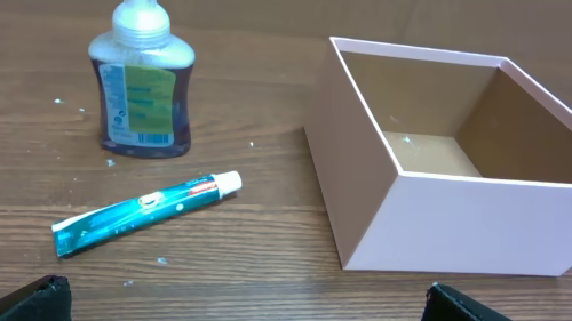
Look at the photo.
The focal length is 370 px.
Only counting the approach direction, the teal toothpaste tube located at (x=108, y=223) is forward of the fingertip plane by 0.15 metres.
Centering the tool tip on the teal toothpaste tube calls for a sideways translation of 0.10 metres to the left.
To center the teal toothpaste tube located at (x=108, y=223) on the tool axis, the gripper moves 0.10 metres to the left and 0.08 metres down.
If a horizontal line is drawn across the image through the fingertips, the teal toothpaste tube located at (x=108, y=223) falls above it.
